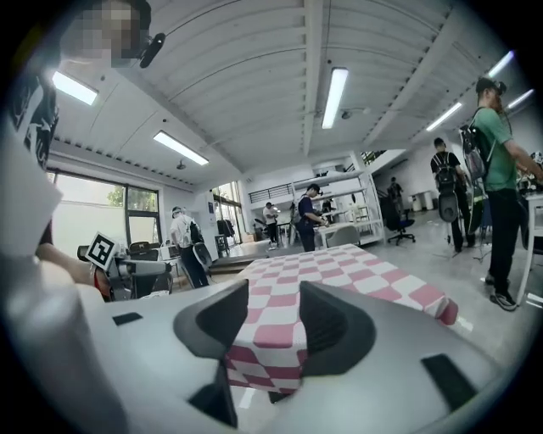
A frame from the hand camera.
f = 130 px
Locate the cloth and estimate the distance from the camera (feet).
338,268, 1.5 feet

